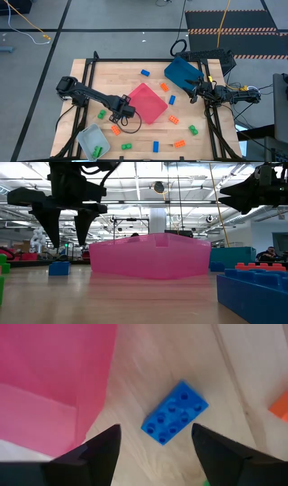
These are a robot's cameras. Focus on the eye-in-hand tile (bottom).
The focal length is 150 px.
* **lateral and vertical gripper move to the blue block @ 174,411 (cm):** 2 to the right; 0 up
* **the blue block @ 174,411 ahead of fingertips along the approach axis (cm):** 3
